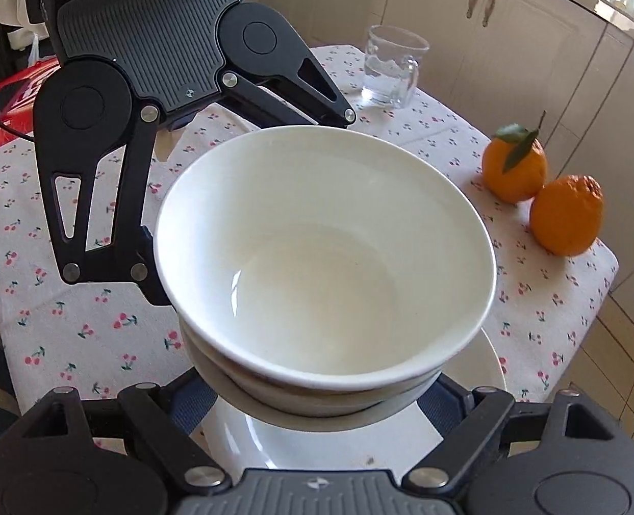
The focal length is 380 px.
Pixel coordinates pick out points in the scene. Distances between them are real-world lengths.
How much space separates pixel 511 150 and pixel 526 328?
18.0 cm

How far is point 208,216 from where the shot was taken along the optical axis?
0.395 ft

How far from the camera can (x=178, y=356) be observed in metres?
0.238

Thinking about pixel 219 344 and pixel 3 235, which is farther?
pixel 3 235

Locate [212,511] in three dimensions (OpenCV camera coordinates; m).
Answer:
(-0.015, 0.037, 0.045)

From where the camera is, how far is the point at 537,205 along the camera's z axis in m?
0.349

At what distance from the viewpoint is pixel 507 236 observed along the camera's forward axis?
361mm

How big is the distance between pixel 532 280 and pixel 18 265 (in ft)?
1.561

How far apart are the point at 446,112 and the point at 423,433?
43.7 cm

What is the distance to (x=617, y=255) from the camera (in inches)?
34.73

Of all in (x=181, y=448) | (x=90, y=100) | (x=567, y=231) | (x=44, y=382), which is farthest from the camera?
(x=567, y=231)

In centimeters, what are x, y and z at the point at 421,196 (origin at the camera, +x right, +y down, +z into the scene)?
(3.8, -2.3, 13.5)

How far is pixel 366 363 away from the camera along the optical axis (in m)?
0.119

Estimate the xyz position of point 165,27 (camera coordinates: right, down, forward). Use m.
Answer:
(-0.059, -0.091, 0.120)

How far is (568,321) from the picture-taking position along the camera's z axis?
0.303m

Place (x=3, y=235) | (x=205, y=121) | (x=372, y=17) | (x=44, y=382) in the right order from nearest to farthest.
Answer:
1. (x=44, y=382)
2. (x=3, y=235)
3. (x=205, y=121)
4. (x=372, y=17)

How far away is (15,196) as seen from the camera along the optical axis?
301 millimetres

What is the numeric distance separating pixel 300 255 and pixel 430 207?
51 mm

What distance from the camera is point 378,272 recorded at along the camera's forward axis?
0.140m

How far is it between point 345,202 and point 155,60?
94 millimetres

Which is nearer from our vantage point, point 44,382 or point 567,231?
point 44,382

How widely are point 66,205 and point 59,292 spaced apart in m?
0.101

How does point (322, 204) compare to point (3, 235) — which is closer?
point (322, 204)
